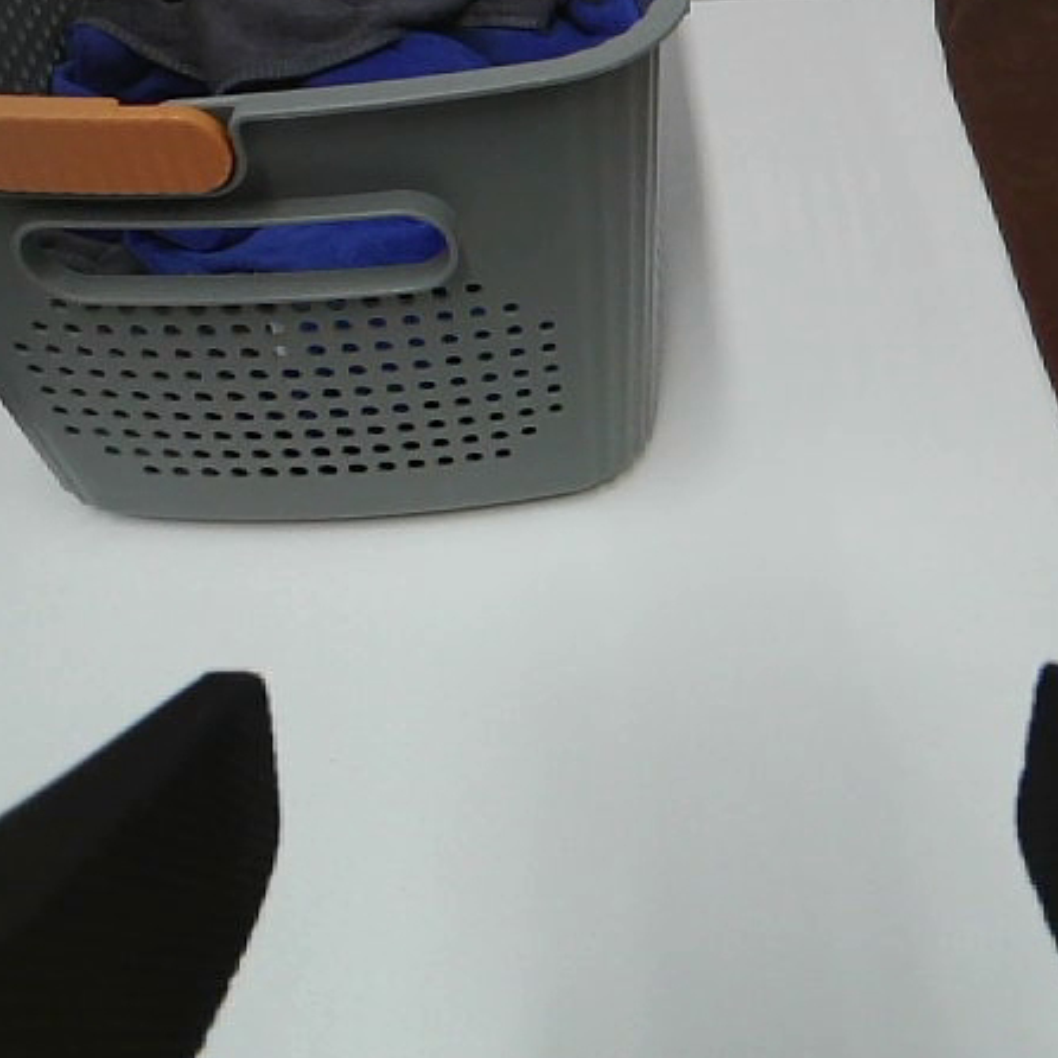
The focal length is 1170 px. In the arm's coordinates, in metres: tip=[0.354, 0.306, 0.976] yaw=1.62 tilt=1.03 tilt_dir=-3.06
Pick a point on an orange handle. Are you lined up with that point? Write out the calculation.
Orange handle: pixel (60, 143)
Spot straight below the gripper: below the image
Gap right in the image ~ -0.149 m
Gap up in the image ~ 0.191 m
Image right, in the arm's axes = (cos(yaw), sin(yaw)) = (cos(1.62), sin(1.62)) = (-0.049, 0.999)
Image up, in the arm's axes = (-sin(yaw), cos(yaw)) = (-0.999, -0.049)
Move = gap right * image right + gap up * image up = -0.149 * (-0.049, 0.999) + 0.191 * (-0.999, -0.049) = (-0.184, -0.158) m
Goal = tip + move = (0.354, 0.306) + (-0.184, -0.158) = (0.170, 0.148) m
Length of the move = sqrt((-0.184)**2 + (-0.158)**2) = 0.243 m
Lined up (within 0.02 m)? 0.243 >= 0.02, so no
